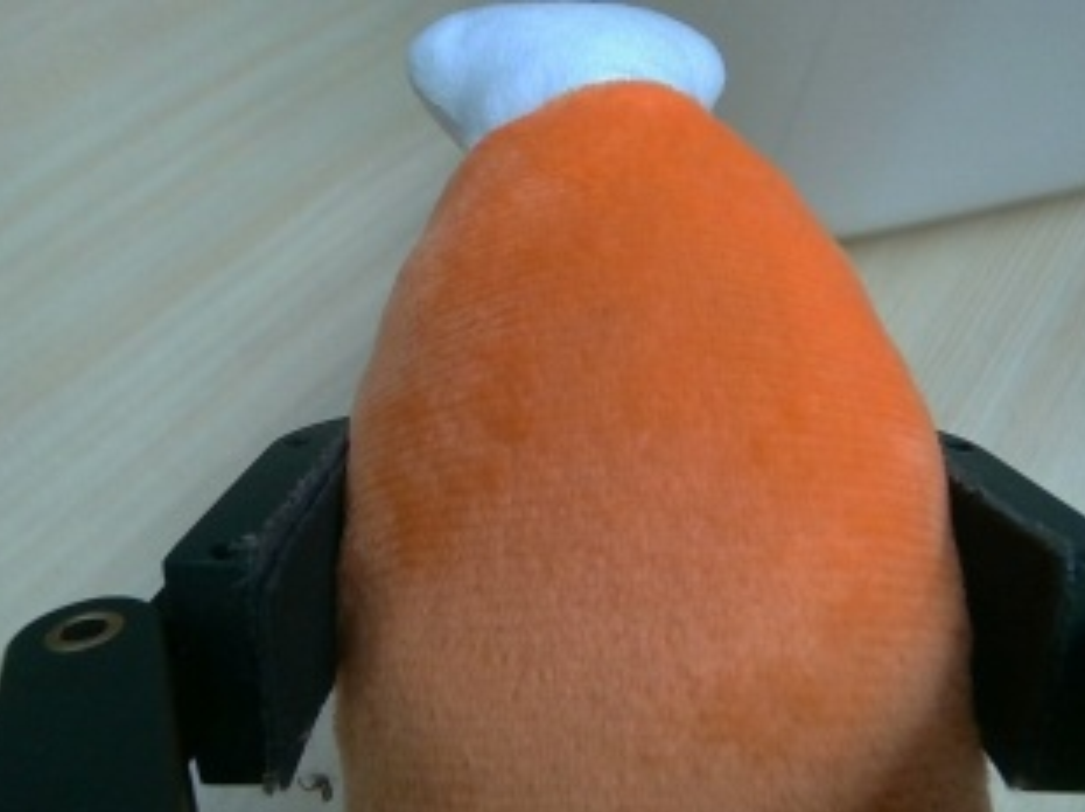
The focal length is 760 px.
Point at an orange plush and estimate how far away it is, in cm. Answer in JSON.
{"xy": [649, 526], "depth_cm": 6.8}
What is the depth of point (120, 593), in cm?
15.5
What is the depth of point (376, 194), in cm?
20.8
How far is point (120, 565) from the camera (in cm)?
15.7
